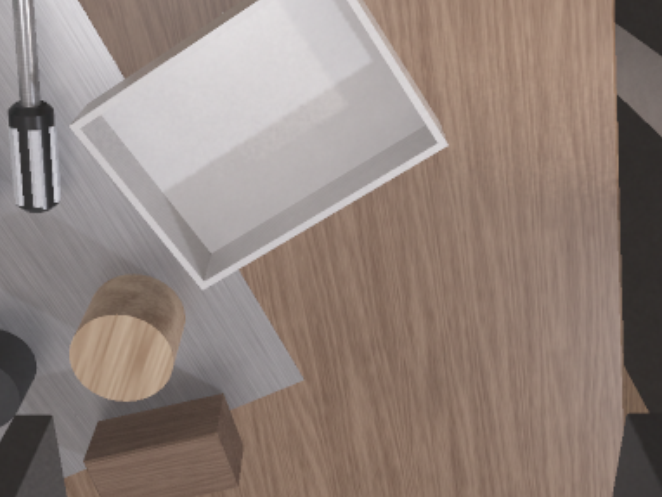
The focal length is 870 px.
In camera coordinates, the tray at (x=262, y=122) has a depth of 17.7 in.
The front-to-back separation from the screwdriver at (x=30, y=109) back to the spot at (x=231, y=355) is 3.5 in.
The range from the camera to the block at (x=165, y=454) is 19.8 in.
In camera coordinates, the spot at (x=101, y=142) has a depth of 16.9 in.
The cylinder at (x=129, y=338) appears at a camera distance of 18.2 in.
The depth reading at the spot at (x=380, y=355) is 20.5 in.
